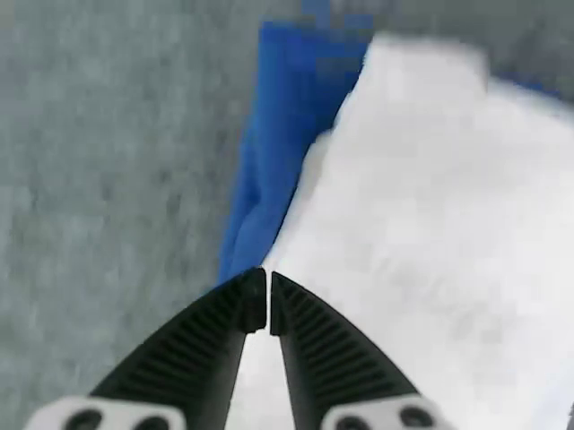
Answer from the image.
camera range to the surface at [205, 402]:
0.08 m
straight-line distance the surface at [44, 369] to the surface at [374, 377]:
0.19 m
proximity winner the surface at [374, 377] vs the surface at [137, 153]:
the surface at [374, 377]
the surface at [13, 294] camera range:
0.19 m
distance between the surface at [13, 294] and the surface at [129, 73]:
0.12 m
